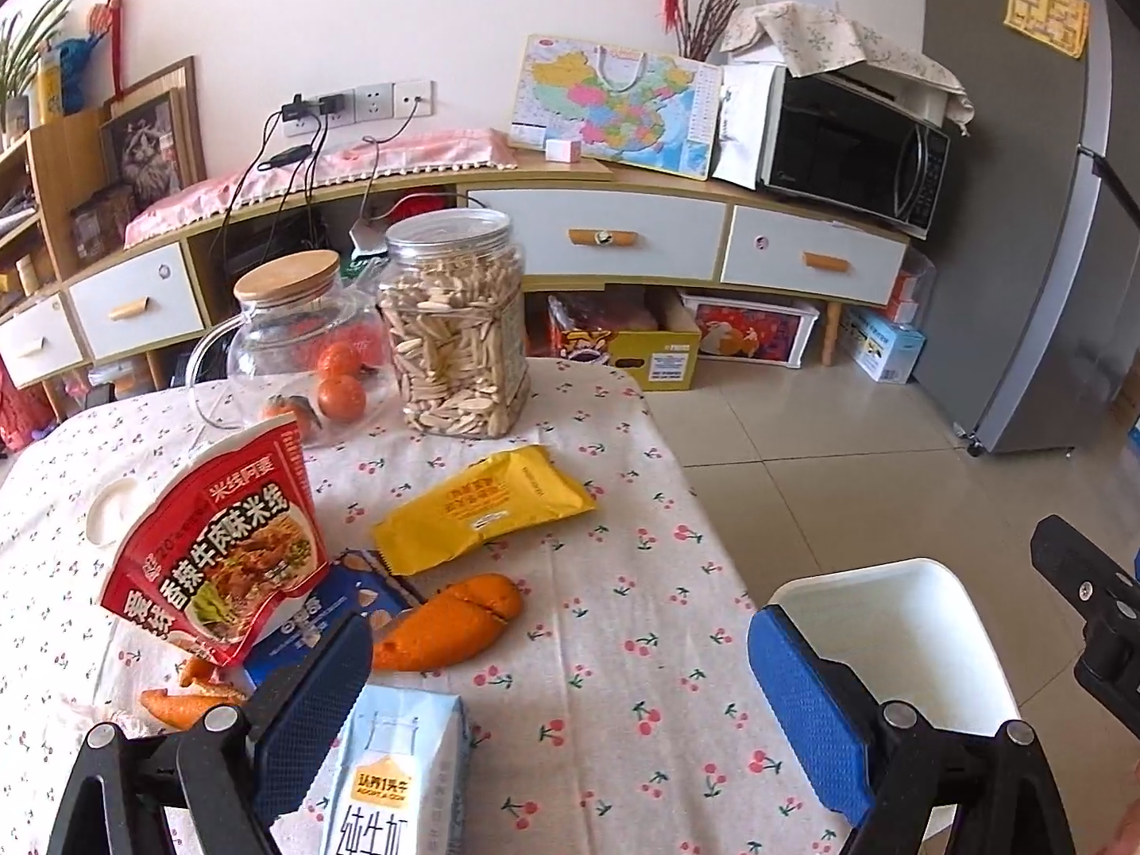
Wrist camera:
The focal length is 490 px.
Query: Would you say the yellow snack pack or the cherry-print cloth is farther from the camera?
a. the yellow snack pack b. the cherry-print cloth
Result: a. the yellow snack pack
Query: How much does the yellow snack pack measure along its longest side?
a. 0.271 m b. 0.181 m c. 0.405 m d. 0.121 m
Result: d. 0.121 m
